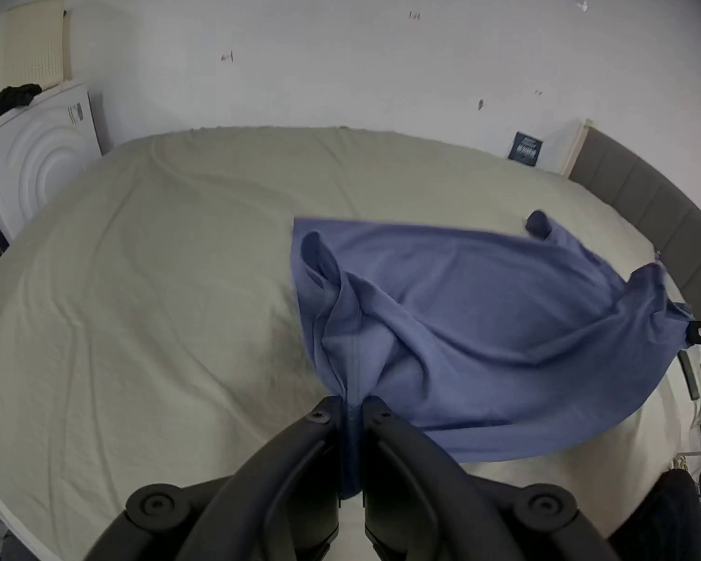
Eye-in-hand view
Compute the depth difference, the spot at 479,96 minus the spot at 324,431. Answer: ~0.747 m
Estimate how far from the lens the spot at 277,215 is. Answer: ~0.385 m
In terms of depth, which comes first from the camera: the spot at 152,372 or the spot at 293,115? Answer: The spot at 152,372
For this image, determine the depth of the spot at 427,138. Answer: ~0.961 m
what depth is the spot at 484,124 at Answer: ~0.914 m
